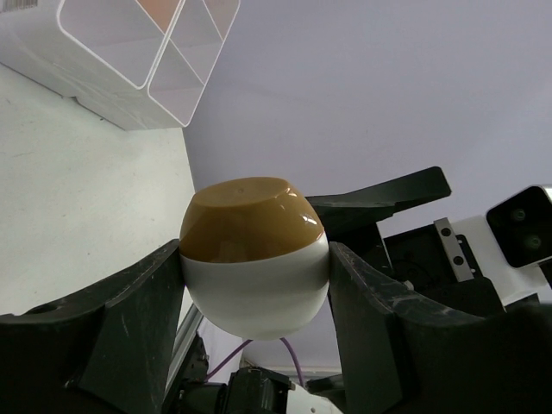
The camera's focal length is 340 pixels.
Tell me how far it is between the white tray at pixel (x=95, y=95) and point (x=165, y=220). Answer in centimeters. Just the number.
20.8
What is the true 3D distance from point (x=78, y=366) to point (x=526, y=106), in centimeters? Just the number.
64.2
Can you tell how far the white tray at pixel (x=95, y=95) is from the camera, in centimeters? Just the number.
28.9
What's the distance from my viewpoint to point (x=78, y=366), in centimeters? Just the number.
6.5
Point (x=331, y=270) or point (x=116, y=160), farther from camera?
point (x=116, y=160)
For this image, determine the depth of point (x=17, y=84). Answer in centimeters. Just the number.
24.9
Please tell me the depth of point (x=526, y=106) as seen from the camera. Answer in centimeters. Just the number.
50.7
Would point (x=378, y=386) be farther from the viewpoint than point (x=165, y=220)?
No
